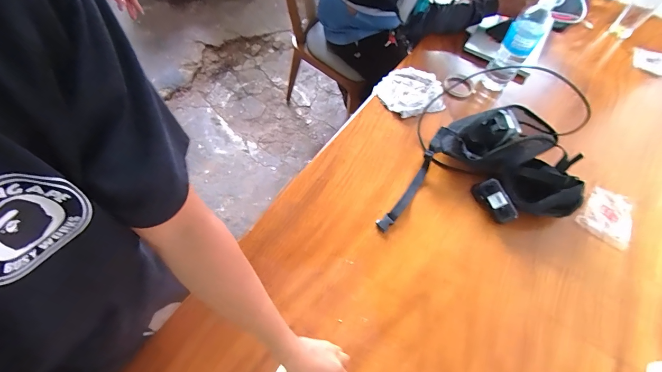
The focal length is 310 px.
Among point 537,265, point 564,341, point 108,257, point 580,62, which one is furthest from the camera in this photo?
point 580,62

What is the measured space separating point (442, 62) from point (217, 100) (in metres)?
1.38

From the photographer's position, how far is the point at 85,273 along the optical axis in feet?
1.05

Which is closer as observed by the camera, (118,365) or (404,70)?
(118,365)

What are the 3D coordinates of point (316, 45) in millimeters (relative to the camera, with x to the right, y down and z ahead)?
(-69, -693, 1537)

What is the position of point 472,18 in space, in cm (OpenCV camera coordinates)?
(46.5, -55.0, 102.8)

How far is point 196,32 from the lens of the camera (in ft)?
7.12

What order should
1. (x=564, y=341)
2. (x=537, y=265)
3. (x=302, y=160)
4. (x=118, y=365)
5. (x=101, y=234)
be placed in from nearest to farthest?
(x=101, y=234)
(x=118, y=365)
(x=564, y=341)
(x=537, y=265)
(x=302, y=160)

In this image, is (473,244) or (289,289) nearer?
(289,289)

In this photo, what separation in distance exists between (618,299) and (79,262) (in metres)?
0.94

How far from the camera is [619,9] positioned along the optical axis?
1.12 m

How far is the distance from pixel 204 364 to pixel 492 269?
0.61 metres

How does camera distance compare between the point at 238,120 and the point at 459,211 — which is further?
the point at 238,120

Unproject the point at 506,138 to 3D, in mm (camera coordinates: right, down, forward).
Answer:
(425, -116, 756)

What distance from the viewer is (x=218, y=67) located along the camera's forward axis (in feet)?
6.75

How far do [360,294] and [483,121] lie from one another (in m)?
0.51

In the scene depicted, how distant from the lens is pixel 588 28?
111.9 cm

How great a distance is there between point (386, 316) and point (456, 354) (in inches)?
5.81

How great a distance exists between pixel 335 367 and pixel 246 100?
174.7cm

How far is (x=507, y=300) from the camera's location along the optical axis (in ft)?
2.13

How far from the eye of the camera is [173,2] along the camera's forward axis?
7.223ft

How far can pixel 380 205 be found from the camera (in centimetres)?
72.2

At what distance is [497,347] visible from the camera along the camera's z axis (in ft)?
2.00
